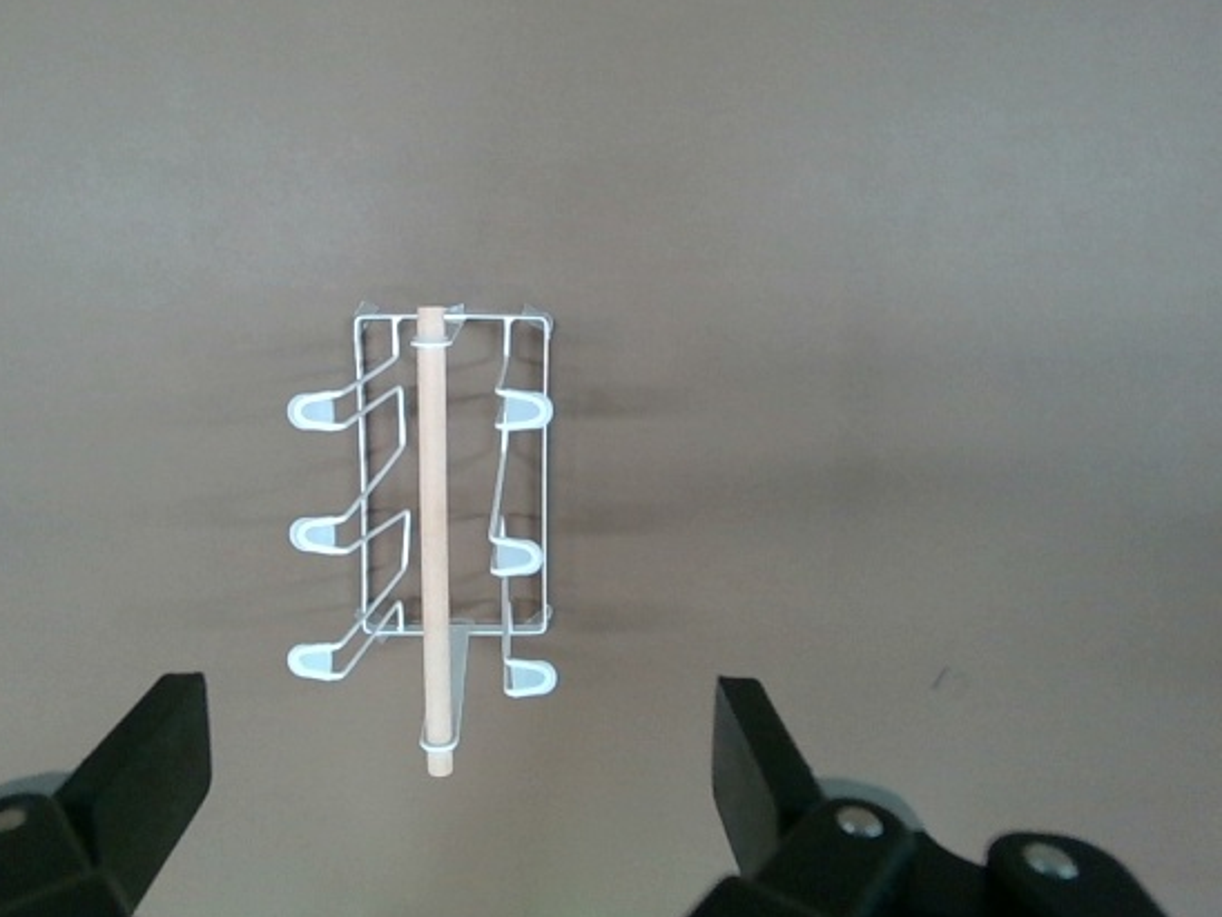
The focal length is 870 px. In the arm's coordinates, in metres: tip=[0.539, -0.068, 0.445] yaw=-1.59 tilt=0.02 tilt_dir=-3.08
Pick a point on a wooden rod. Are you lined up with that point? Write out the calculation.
Wooden rod: pixel (431, 315)
Spot straight below the gripper: (500, 419)
Error right in the picture ≈ -0.029 m
Error up in the picture ≈ 0.075 m
Picture right, in the arm's axes = (cos(yaw), sin(yaw)) = (cos(-1.59), sin(-1.59)) = (-0.019, -1.000)
Picture up, in the arm's axes = (-sin(yaw), cos(yaw)) = (1.000, -0.019)
Move = error right * picture right + error up * picture up = -0.029 * (-0.019, -1.000) + 0.075 * (1.000, -0.019) = (0.076, 0.028) m
Target = tip + move = (0.539, -0.068) + (0.076, 0.028) = (0.615, -0.040) m
Length of the move = sqrt(0.076^2 + 0.028^2) = 0.081 m
Lined up (within 0.02 m)? 0.081 >= 0.02, so no
